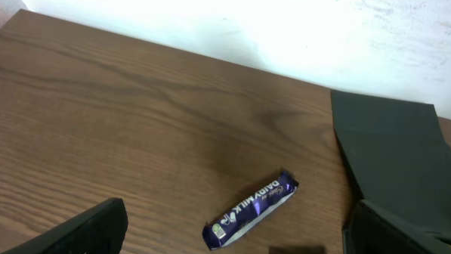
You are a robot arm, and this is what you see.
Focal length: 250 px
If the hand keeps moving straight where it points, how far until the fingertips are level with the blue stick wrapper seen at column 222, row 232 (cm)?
14.4cm
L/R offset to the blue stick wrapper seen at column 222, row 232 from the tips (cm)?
left: 1.8cm
